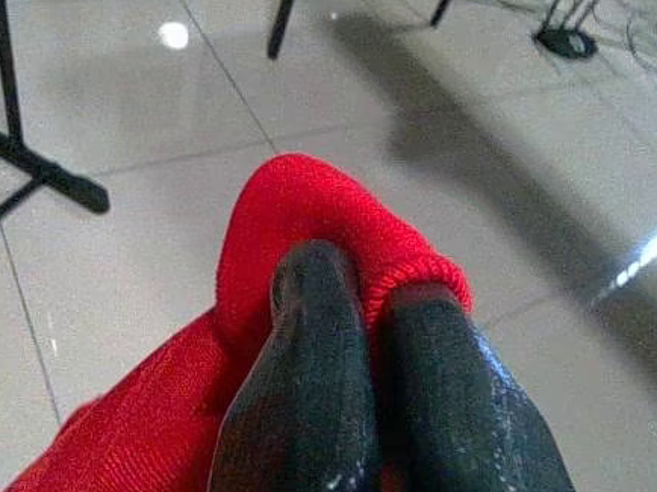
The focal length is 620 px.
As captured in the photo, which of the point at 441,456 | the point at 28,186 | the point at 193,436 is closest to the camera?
the point at 441,456

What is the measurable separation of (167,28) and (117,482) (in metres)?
1.256

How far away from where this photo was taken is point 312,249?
0.271 feet

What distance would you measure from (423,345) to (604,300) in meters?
1.215

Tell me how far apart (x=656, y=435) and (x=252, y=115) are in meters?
0.895

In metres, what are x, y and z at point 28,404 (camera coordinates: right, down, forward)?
(-0.393, 0.207, 0.799)

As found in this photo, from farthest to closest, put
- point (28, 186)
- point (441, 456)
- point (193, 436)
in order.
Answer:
point (28, 186), point (193, 436), point (441, 456)

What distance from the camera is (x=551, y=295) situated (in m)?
1.142

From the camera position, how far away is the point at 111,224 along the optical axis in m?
0.957

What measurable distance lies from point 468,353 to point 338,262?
0.021 metres

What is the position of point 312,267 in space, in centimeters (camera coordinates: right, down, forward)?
(-0.2, 0.3, 7.7)

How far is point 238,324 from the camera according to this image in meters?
0.115

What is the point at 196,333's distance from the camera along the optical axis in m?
0.119

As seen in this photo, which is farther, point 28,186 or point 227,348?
point 28,186

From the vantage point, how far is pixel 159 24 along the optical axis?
4.021ft

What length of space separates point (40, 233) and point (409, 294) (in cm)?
94.9

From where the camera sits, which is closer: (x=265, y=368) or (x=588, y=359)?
(x=265, y=368)

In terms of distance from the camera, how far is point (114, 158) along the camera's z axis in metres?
1.023

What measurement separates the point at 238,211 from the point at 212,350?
1.07 inches

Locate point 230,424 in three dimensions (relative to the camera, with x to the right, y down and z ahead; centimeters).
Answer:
(-1.0, 1.8, 6.4)

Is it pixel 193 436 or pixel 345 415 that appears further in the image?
pixel 193 436

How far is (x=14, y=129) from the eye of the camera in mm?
913

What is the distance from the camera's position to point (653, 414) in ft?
3.471
